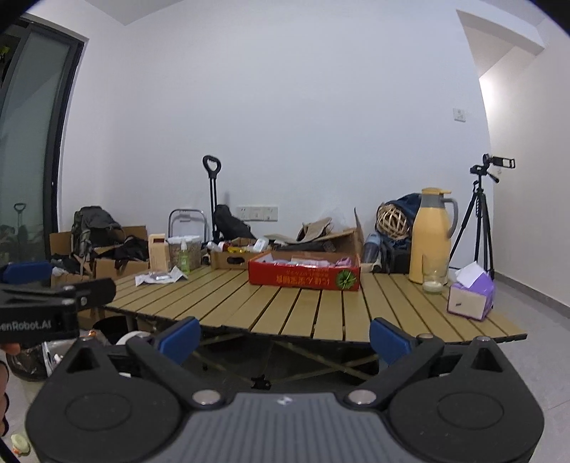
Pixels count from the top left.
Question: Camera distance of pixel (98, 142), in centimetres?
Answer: 162

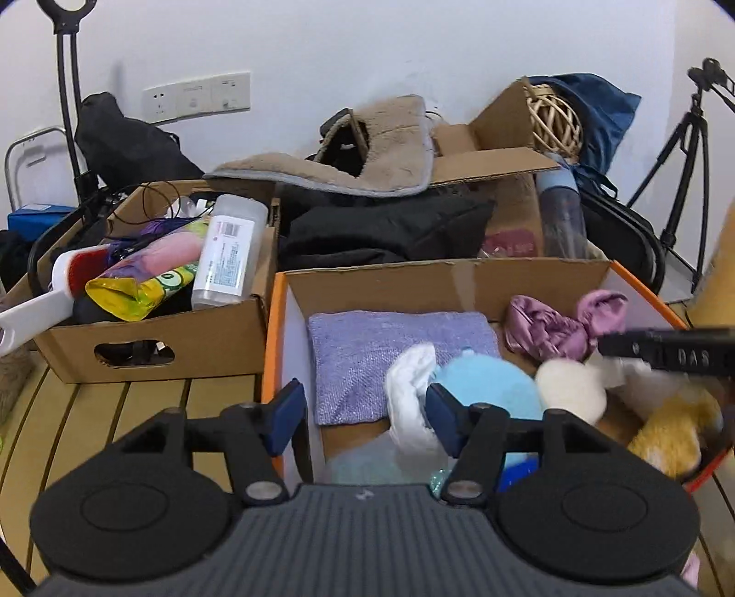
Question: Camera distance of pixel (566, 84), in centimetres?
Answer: 56

